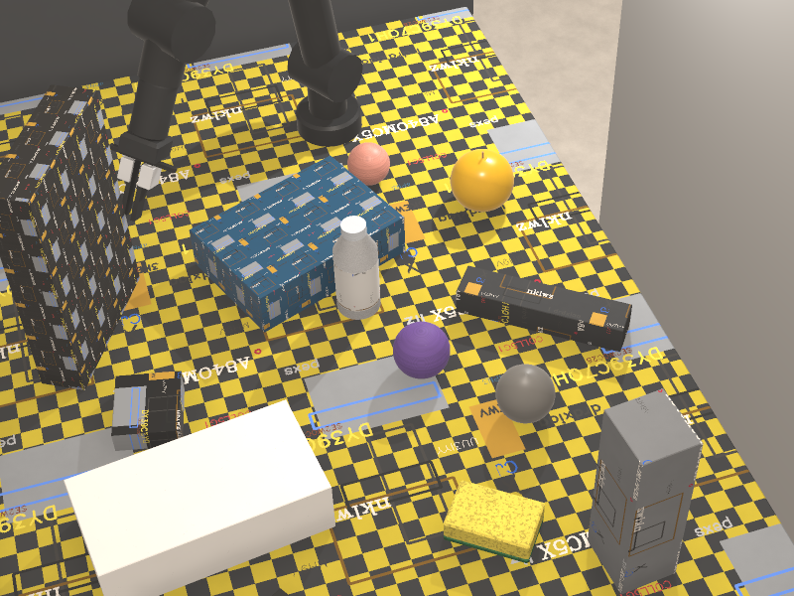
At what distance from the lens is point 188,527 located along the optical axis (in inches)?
55.09

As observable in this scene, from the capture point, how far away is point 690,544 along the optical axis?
1453mm

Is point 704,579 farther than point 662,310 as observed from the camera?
No

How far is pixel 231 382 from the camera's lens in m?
1.624

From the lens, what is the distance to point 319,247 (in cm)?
169.0

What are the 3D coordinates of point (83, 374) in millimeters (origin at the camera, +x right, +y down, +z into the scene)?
(-364, 89, 1612)

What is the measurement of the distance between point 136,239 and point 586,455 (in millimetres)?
655

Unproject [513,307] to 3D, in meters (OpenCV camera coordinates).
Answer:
(0.139, 0.011, 1.650)

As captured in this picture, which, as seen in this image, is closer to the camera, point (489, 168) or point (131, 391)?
point (131, 391)

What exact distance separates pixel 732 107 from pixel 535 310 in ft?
1.732

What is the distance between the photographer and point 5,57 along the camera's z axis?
1.953 meters

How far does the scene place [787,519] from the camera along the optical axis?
2109 mm

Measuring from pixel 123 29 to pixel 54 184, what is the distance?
1.917ft

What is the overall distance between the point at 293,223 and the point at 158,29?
29.6 centimetres

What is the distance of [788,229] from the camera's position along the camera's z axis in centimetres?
188.6

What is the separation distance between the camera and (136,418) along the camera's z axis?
1554 millimetres

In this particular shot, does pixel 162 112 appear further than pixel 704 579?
Yes

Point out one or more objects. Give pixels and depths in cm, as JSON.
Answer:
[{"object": "bottle", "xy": [356, 270], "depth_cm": 162.7}]
